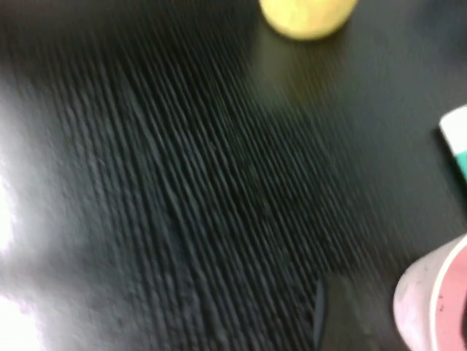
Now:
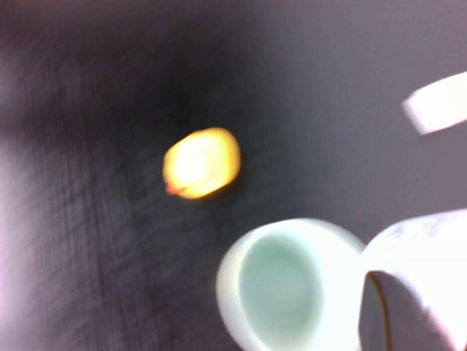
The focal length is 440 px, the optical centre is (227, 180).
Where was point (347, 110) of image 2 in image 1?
out of view
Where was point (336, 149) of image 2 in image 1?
out of view
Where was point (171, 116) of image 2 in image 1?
out of view
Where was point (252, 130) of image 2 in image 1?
out of view
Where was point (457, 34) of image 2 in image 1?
out of view
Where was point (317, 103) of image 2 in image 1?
out of view
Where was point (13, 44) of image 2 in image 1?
out of view
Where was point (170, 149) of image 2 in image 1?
out of view
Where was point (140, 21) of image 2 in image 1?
out of view
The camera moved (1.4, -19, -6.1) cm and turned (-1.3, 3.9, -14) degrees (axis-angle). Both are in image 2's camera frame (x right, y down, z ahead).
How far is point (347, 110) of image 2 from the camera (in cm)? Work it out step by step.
Match in image 1: out of view, so can't triangulate
Depth by eye ~ 38.2 cm
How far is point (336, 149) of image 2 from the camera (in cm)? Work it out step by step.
Match in image 1: out of view, so can't triangulate
Depth by eye ~ 37.5 cm
